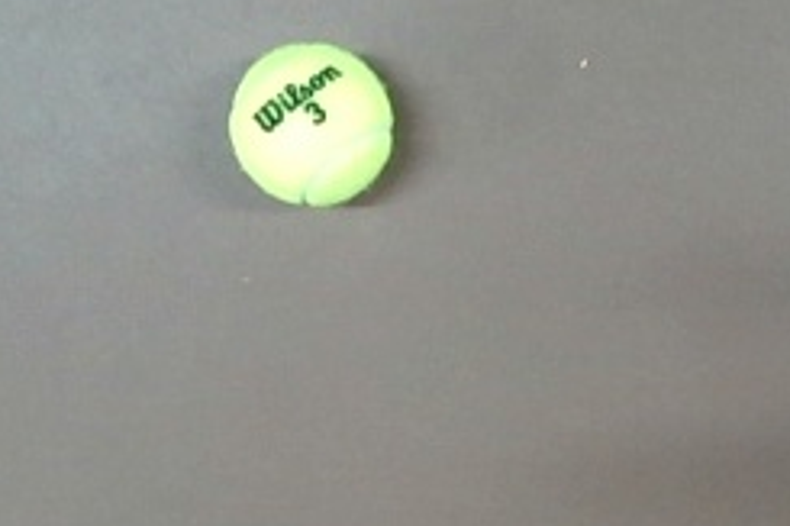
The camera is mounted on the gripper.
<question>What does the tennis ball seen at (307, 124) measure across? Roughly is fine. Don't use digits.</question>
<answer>seven centimetres</answer>
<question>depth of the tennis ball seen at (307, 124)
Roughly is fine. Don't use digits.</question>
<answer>fifty-one centimetres</answer>
